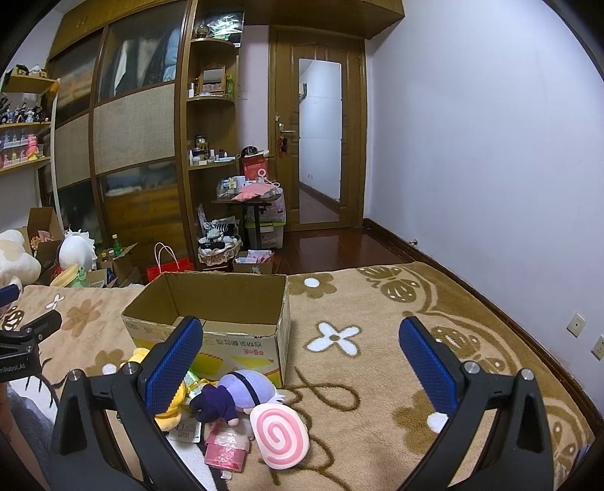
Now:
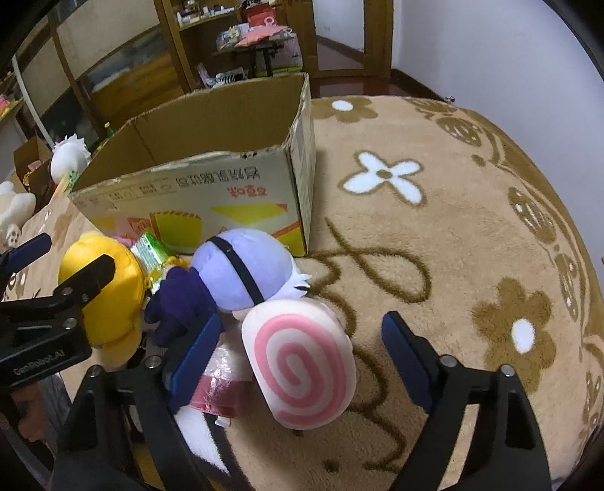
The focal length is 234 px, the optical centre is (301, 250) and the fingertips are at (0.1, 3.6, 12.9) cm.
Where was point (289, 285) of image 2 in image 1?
[274, 399]
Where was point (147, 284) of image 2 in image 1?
[187, 391]
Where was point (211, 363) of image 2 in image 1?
[224, 438]
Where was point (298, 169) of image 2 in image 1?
[280, 343]
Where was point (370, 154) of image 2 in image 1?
[326, 324]
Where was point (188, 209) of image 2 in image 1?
[217, 354]
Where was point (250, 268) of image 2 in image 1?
[254, 388]
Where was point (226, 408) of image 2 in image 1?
[232, 464]
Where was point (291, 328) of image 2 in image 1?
[275, 415]
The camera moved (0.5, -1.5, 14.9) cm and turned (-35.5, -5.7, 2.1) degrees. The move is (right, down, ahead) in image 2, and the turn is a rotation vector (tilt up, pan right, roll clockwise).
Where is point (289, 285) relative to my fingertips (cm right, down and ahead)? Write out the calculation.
In image 1: (274, 399)
Lens distortion: too large to triangulate
Estimated depth ≈ 14.4 cm
Right of the camera = (x - centre x) × depth / focal length = (289 - 301) × 14.4 / 234 = -0.7 cm
Down from the camera = (y - centre y) × depth / focal length = (285 - 250) × 14.4 / 234 = 2.2 cm
From the fingertips = (right, down, depth) - fingertips = (-0.7, 2.2, 14.4) - (0.1, 3.6, 12.9) = (-0.8, -1.4, 1.5) cm
Between the fingers? no
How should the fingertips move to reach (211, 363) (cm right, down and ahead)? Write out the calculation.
In image 1: (224, 438)
Lens distortion: too large to triangulate
Estimated depth ≈ 14.4 cm
Right of the camera ≈ -6.4 cm
Down from the camera ≈ 8.0 cm
From the fingertips = (right, down, depth) - fingertips = (-6.4, 8.0, 14.4) - (0.1, 3.6, 12.9) = (-6.5, 4.4, 1.5) cm
Between the fingers? no
